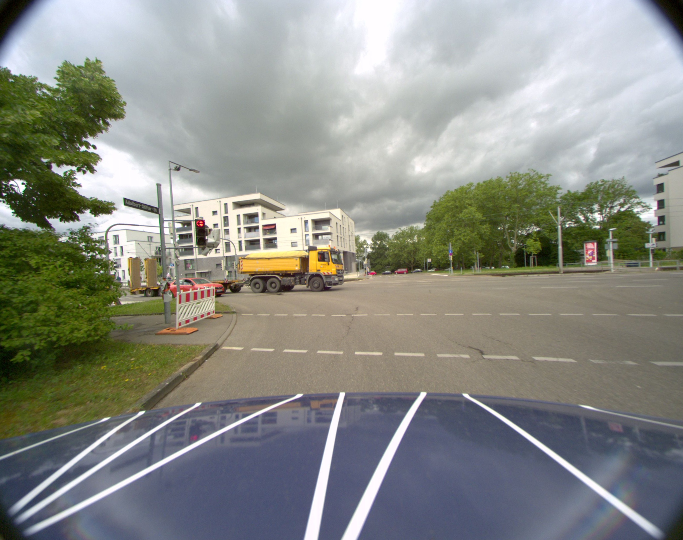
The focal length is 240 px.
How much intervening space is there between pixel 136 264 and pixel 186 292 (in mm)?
9515

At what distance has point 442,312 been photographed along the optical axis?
26.8ft

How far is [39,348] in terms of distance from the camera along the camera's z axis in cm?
384

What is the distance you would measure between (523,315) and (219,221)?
192ft

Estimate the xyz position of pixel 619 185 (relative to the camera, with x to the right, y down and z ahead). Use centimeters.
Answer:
(4668, -1471, 4040)

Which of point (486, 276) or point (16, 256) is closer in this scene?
point (16, 256)

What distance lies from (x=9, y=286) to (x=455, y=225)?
50035 millimetres

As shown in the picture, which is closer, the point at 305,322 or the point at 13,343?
the point at 13,343

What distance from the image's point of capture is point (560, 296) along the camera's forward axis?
10063mm

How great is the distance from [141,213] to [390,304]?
8.97 meters

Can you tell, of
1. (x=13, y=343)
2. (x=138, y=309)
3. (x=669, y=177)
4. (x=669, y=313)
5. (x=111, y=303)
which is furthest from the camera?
(x=669, y=177)

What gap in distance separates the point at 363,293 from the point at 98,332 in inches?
487

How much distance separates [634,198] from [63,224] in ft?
224

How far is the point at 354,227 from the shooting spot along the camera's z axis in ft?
251

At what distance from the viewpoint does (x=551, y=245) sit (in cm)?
5014

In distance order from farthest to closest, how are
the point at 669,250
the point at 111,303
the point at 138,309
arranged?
the point at 669,250, the point at 138,309, the point at 111,303

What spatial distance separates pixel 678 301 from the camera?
7.91 meters

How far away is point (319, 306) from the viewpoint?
420 inches

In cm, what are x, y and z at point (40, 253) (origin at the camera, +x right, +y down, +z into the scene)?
(-512, -33, 407)

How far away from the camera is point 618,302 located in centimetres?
829

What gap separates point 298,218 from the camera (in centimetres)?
4960

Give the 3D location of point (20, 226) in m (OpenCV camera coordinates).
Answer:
(-9.99, -1.43, 7.43)

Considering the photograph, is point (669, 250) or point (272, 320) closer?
point (272, 320)
